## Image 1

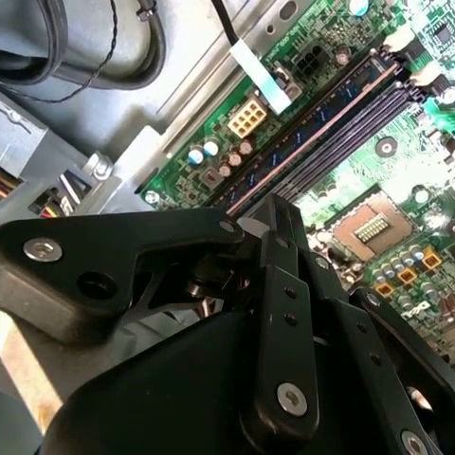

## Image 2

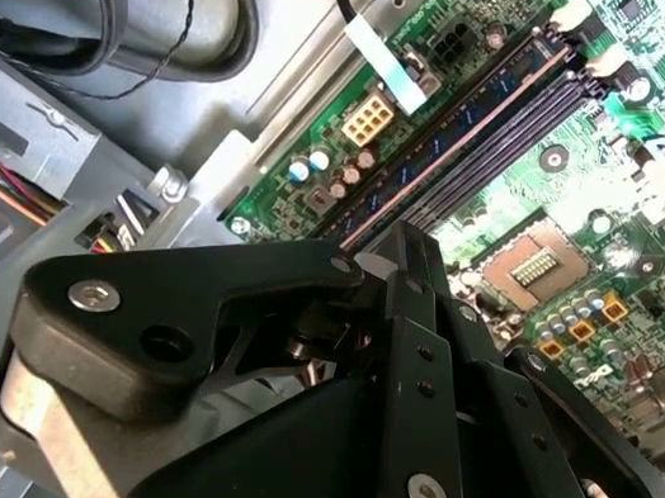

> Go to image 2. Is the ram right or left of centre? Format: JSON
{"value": "right"}
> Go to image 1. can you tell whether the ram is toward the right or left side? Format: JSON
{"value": "right"}
